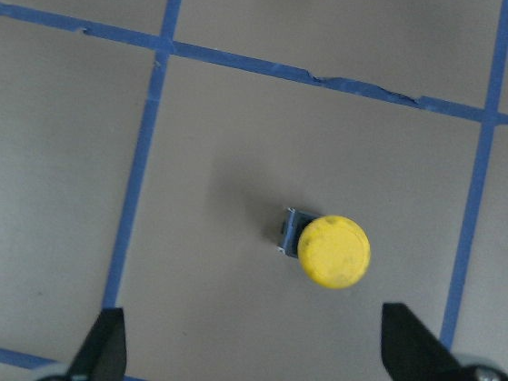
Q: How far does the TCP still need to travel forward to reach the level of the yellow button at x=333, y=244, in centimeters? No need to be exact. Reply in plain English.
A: For the fingertips to be even with the yellow button at x=333, y=244, the arm must advance 6 centimeters.
